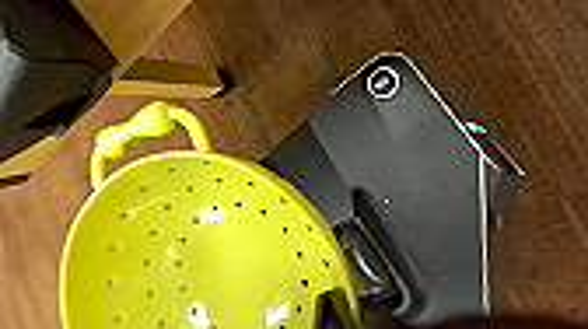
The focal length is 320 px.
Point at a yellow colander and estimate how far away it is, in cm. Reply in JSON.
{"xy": [201, 253], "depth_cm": 16.4}
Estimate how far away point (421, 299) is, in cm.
54.4
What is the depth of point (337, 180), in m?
0.67
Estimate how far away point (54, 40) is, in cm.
22.4
